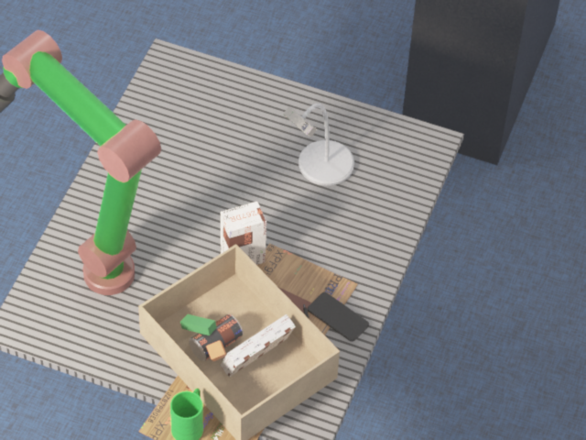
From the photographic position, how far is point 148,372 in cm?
468.4

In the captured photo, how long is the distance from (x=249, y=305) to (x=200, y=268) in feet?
0.560

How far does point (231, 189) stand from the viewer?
197.90 inches

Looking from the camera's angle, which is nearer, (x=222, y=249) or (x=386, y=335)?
(x=222, y=249)

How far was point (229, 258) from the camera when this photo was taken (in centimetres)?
478.2

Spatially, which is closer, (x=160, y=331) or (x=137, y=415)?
(x=160, y=331)

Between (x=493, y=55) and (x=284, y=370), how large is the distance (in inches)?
59.41

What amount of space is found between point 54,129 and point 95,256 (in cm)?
156.3

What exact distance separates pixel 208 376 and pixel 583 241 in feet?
5.725

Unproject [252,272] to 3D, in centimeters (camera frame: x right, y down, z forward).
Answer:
(-10.1, 13.0, 476.4)

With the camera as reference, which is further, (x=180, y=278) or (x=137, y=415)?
(x=137, y=415)

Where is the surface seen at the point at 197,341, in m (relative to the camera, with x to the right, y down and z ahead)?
(-0.232, 0.294, 4.657)

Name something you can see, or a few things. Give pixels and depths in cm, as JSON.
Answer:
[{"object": "mug", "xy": [187, 415], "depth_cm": 460.3}, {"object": "block", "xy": [198, 324], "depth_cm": 466.7}]

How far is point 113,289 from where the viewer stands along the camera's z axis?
479.3cm

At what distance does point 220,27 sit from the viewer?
6.476m

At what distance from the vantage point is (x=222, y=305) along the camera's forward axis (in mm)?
4801

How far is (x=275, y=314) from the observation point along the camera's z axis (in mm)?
4785

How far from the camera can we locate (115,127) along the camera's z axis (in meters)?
4.352
